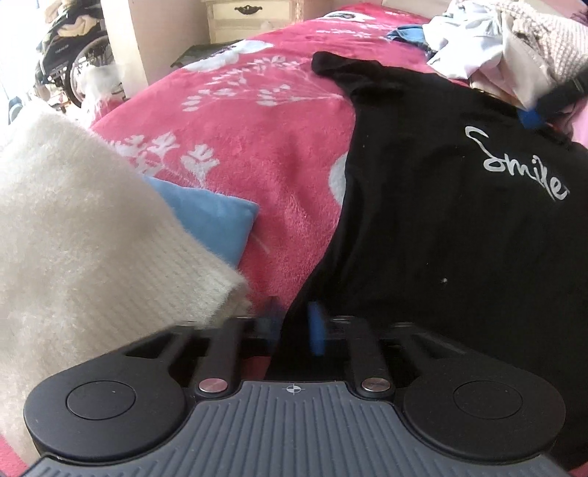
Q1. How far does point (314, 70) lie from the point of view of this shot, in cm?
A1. 33.5

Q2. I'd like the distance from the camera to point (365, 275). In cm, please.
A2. 16.0

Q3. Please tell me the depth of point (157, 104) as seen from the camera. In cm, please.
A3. 27.8

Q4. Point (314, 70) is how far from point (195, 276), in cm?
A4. 34.2

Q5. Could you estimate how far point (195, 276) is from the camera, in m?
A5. 0.122

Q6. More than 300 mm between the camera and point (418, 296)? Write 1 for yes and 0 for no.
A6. 0

